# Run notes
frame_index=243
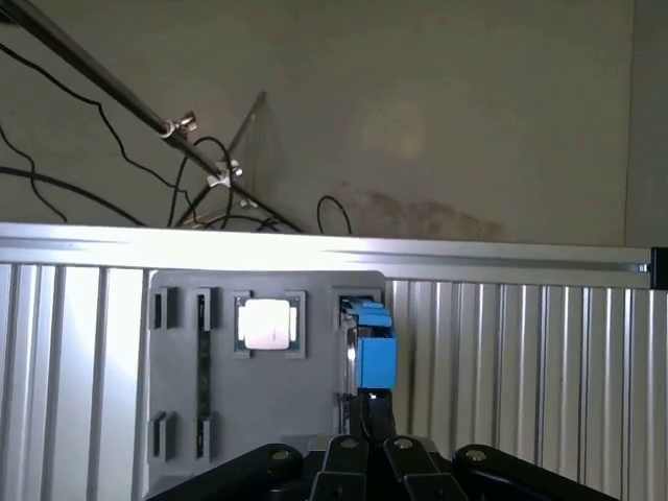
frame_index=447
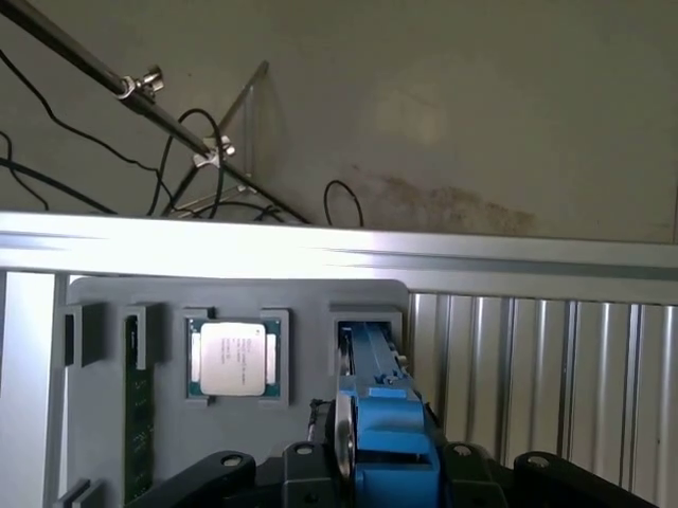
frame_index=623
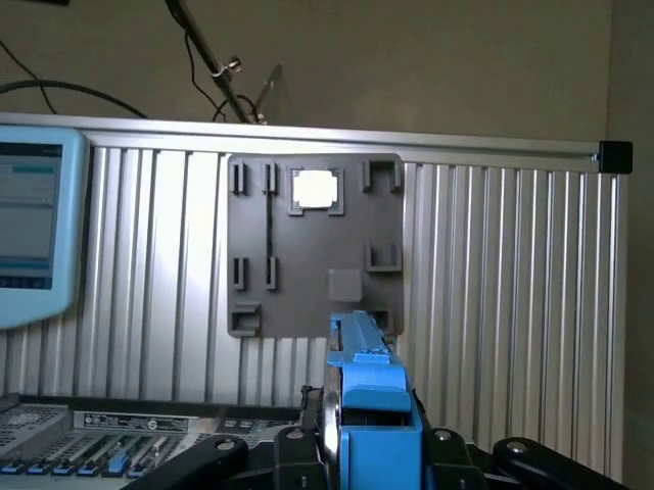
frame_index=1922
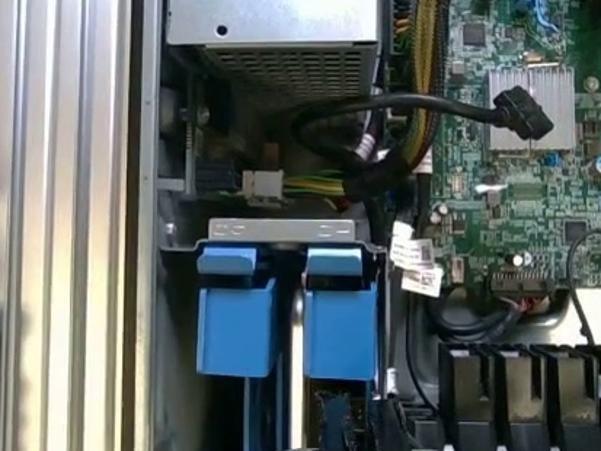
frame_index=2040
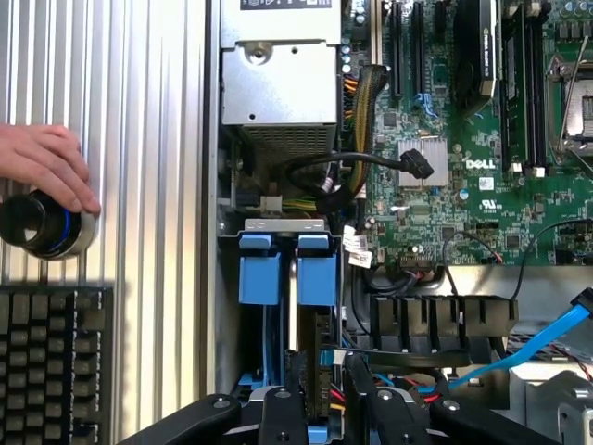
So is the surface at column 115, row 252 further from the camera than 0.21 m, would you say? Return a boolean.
true
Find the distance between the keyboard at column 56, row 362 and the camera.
0.33 m
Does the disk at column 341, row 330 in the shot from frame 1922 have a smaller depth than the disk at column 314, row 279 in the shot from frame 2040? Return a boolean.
true
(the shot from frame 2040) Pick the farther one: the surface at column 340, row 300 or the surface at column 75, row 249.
the surface at column 75, row 249
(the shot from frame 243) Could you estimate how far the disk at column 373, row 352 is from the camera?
0.21 m
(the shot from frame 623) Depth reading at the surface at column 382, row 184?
0.48 m
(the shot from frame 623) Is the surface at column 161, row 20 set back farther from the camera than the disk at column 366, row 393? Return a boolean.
true
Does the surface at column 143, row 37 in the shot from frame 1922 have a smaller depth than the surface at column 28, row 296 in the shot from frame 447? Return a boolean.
true
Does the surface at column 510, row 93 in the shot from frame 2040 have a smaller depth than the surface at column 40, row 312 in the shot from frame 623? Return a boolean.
true
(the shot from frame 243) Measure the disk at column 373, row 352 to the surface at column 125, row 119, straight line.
1.28 m
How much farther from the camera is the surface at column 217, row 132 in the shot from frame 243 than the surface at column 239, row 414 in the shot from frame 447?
0.97 m
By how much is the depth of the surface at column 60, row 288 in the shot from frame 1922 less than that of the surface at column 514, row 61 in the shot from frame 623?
1.01 m
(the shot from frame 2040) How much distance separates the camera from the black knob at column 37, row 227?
0.33 m
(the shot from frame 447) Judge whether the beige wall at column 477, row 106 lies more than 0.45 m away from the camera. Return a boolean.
true
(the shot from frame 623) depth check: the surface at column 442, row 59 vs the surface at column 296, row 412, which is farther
the surface at column 442, row 59
